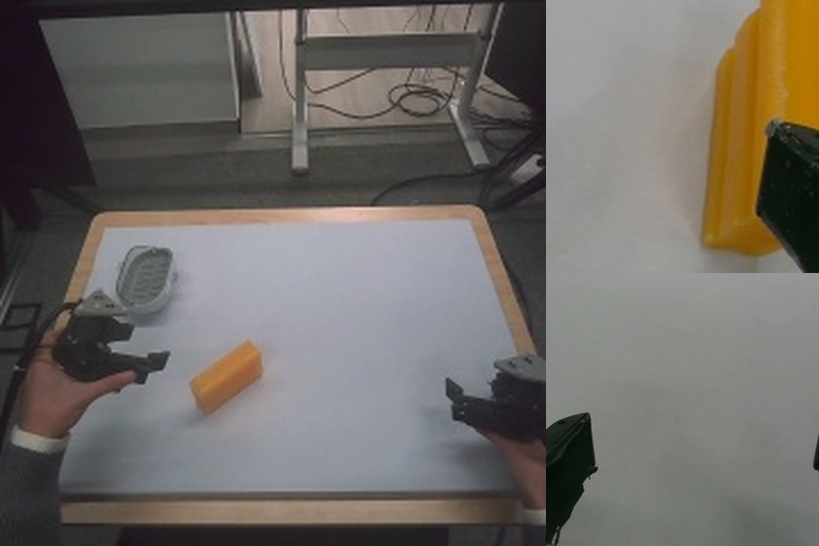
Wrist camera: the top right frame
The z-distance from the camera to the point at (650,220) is 8.5 inches.
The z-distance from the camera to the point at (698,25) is 10.8 inches.
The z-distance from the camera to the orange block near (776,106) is 7.0 inches.
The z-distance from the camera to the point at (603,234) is 8.1 inches.
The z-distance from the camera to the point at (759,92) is 7.4 inches.
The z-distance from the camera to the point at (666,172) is 9.0 inches.
